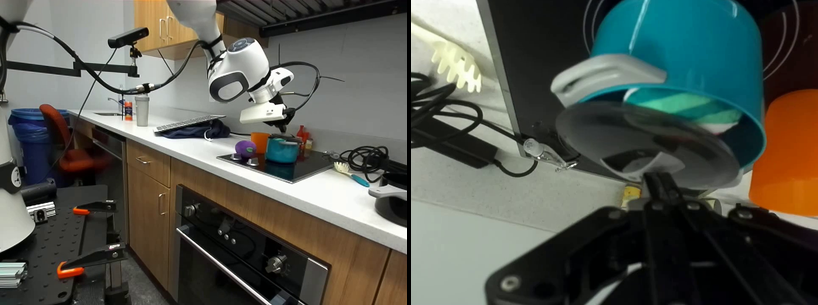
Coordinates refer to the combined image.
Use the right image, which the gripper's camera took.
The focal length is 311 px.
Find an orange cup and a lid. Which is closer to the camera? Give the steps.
Orange cup: pixel (809, 156), depth ≈ 19.8 cm
Lid: pixel (618, 130), depth ≈ 15.8 cm
Depths: 15.8 < 19.8
Closer to the camera: lid
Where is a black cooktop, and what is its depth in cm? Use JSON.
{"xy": [533, 55], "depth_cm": 26.4}
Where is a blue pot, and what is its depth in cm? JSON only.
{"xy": [686, 47], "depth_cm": 14.6}
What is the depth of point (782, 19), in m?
0.186
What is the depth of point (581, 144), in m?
0.193
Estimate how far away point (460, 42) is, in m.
0.276
